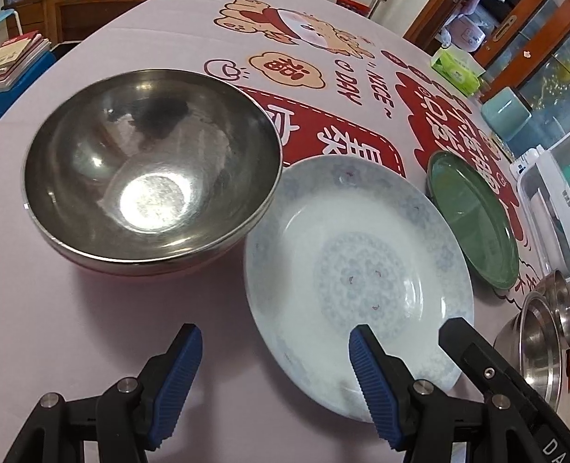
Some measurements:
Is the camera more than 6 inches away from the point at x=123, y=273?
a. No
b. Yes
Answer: a
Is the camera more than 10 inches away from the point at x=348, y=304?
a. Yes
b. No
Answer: b
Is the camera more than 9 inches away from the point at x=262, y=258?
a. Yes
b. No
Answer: b
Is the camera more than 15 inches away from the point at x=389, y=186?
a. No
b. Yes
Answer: a
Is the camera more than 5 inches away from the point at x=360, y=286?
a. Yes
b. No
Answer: a
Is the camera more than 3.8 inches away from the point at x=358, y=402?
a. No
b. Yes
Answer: b
